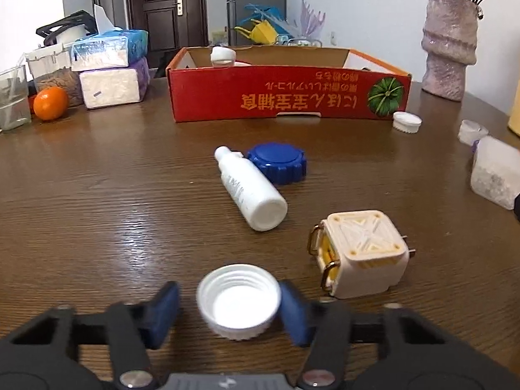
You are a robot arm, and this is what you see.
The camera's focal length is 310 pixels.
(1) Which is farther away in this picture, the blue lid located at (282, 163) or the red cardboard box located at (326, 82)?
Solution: I'd go with the red cardboard box.
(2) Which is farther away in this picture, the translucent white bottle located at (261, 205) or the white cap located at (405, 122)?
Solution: I'd go with the white cap.
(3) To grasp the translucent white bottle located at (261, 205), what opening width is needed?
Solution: That'd be about 2.8 cm.
